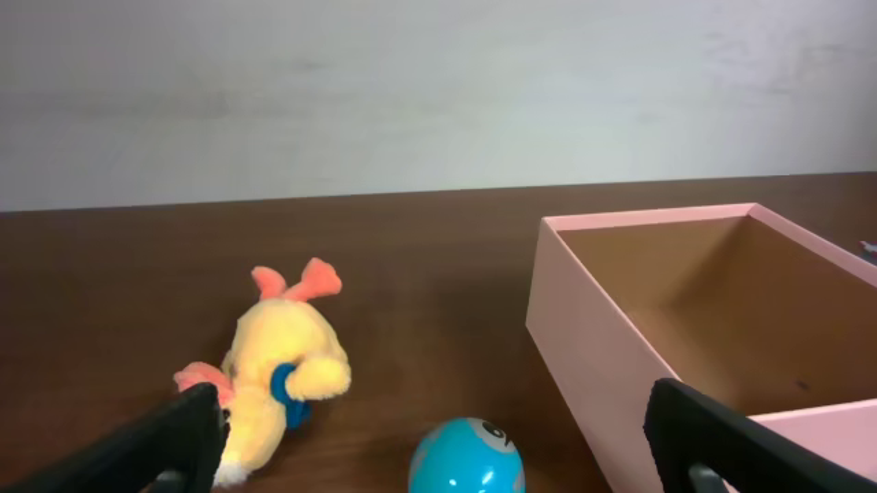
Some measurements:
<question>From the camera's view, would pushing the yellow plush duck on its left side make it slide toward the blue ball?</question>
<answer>Yes</answer>
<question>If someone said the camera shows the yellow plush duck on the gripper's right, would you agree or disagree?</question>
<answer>Disagree</answer>
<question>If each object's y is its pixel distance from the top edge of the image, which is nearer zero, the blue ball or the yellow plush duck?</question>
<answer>The yellow plush duck</answer>
